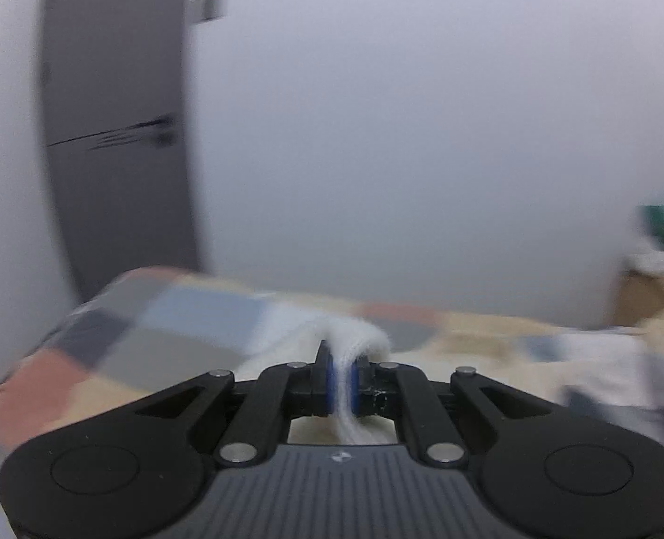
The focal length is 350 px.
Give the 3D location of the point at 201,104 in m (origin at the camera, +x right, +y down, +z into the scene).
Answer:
(-0.471, -0.591, 1.111)

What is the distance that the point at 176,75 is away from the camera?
1037mm

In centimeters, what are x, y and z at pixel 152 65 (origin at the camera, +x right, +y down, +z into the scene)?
(-66.9, -75.1, 102.5)

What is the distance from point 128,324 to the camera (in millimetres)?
683

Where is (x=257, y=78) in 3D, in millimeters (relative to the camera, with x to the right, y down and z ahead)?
(-250, -637, 1040)

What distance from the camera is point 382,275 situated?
1285 mm

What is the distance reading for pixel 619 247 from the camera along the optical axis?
101.5 centimetres

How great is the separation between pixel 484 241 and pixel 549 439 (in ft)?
3.945

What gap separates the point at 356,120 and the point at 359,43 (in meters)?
0.255

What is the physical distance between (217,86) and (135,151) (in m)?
0.430

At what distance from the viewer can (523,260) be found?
1144mm

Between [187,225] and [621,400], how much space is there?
1457 mm

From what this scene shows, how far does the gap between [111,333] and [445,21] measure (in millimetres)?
1228

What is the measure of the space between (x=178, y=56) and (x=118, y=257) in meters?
0.949

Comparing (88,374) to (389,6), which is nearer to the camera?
(88,374)

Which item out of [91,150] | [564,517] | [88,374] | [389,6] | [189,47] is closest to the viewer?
[564,517]

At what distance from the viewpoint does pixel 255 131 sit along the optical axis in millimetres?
1127

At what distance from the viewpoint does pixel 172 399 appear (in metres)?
0.082

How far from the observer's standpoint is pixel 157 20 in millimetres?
939

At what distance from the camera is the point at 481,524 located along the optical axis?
1.61 inches

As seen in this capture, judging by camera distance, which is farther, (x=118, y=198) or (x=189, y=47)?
(x=118, y=198)

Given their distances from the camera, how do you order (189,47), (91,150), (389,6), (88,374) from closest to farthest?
1. (88,374)
2. (389,6)
3. (189,47)
4. (91,150)

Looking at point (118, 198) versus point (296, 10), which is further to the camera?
point (118, 198)
